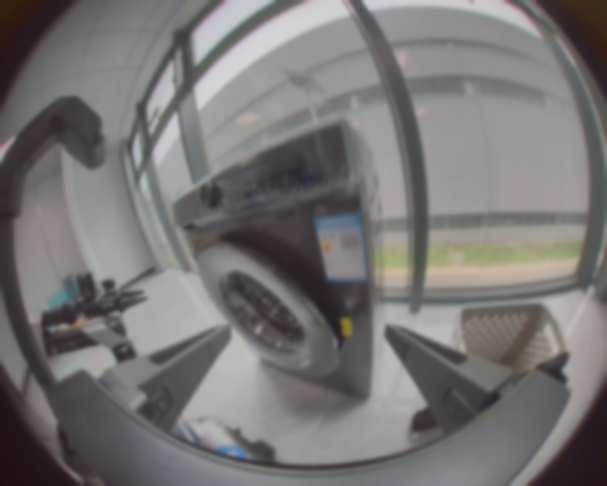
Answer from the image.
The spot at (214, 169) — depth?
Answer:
1206 millimetres.
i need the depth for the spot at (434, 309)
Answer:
It's 728 millimetres away.
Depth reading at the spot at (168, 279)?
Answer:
Somewhere near 2191 millimetres.
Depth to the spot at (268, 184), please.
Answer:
240 millimetres from the camera.
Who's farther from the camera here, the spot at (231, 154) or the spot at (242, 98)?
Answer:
My answer is the spot at (231, 154).
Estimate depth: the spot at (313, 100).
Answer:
About 678 millimetres from the camera.
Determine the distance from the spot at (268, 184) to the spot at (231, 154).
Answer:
About 1099 millimetres, straight-line.
